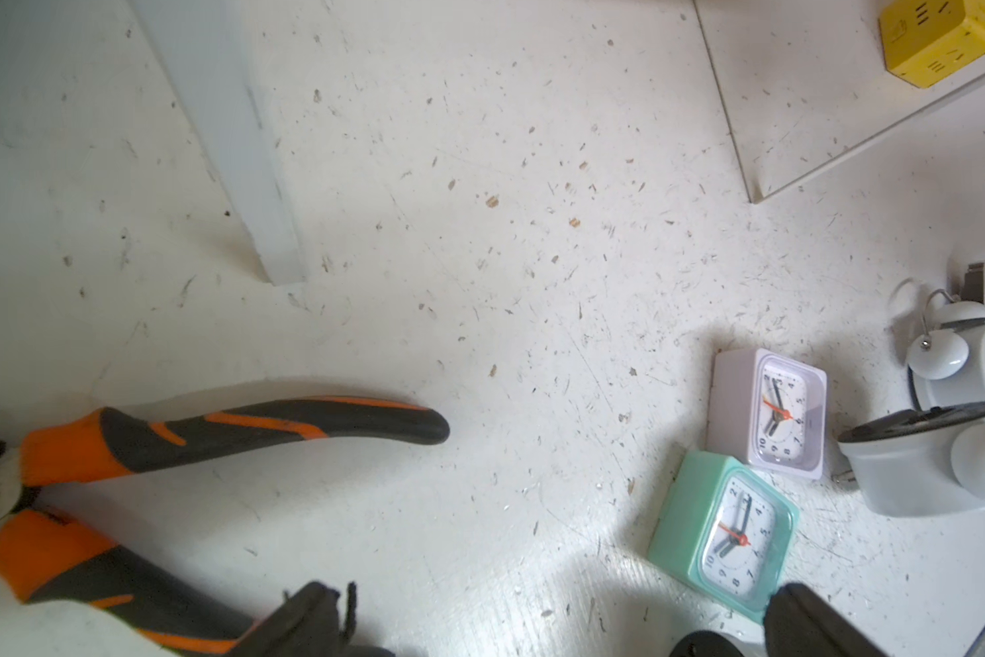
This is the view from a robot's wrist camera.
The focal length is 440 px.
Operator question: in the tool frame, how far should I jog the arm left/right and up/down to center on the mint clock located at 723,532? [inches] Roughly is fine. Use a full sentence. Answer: The sideways and vertical offset from the gripper's axis to the mint clock located at 723,532 is 3 inches to the right and 3 inches down.
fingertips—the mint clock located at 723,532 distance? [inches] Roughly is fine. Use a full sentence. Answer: The straight-line distance between the gripper tips and the mint clock located at 723,532 is 6 inches.
